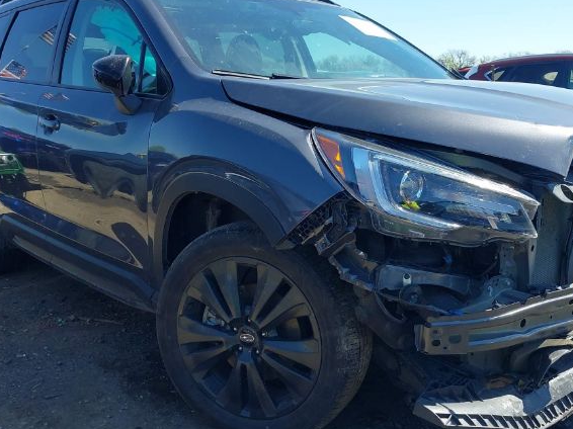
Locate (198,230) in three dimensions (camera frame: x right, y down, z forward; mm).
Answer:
(-389, 70, 2971)

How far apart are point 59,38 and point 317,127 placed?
217 centimetres

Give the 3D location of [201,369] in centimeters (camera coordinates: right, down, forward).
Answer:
(-35, 65, 279)

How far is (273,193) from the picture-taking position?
7.62 ft

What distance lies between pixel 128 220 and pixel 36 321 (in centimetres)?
151

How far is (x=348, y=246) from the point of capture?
2.15 metres

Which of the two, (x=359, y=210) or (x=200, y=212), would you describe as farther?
(x=200, y=212)

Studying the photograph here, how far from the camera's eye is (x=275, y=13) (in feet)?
11.7

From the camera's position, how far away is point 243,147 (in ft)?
8.05

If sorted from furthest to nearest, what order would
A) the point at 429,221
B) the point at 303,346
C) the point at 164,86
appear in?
the point at 164,86 → the point at 303,346 → the point at 429,221

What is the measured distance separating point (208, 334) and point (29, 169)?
1.80 meters

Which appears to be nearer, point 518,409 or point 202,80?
point 518,409

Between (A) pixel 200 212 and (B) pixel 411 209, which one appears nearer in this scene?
(B) pixel 411 209

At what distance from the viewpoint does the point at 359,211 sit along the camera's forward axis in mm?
2140

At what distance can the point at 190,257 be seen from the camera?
106 inches

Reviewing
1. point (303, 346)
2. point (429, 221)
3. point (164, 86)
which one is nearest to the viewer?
point (429, 221)

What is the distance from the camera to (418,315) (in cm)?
215

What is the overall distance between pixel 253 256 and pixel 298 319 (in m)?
0.29

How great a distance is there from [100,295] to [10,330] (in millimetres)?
670

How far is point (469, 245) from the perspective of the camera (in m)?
2.05

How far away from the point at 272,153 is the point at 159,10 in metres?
1.20

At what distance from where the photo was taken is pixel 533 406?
2.10 meters

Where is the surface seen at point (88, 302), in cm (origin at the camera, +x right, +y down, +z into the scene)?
(-132, 58, 450)
